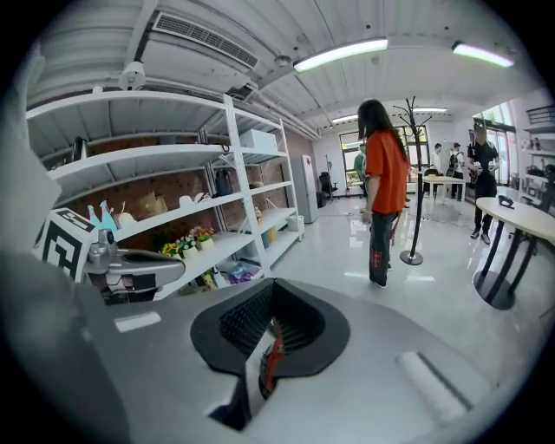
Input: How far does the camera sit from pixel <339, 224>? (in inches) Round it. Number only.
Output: 100
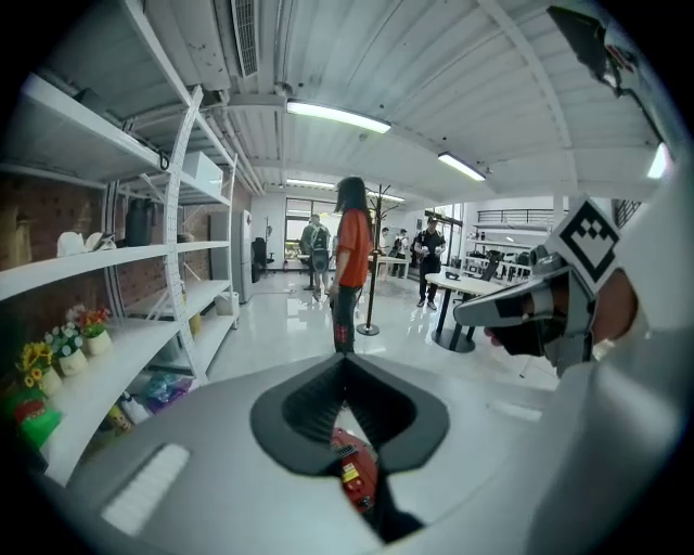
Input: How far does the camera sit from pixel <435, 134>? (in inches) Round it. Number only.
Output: 72
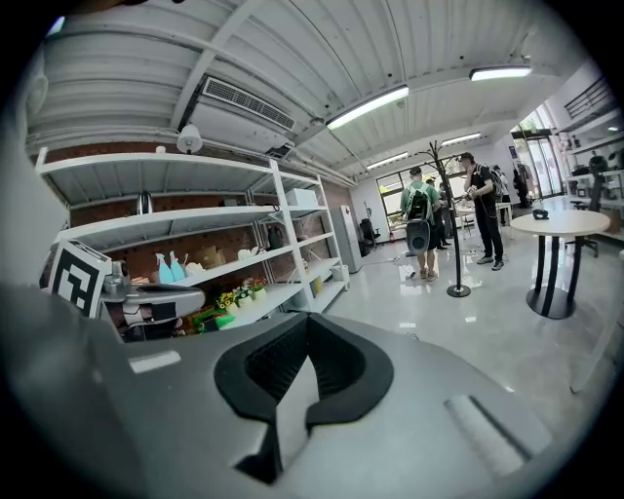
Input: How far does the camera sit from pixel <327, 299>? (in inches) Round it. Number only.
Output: 74
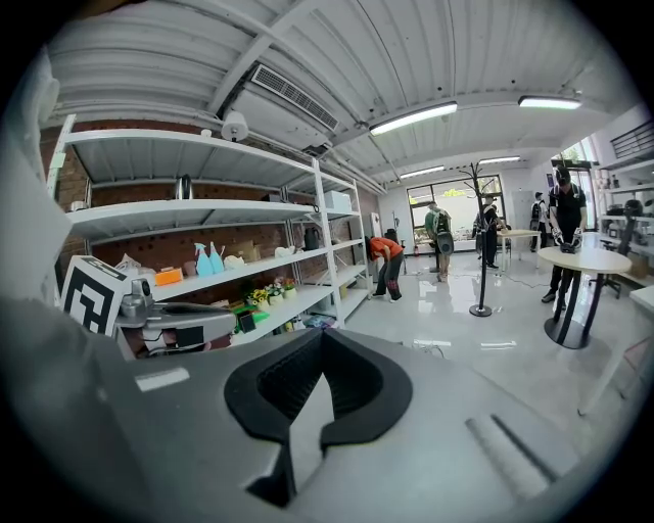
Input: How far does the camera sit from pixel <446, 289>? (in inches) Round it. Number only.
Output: 85
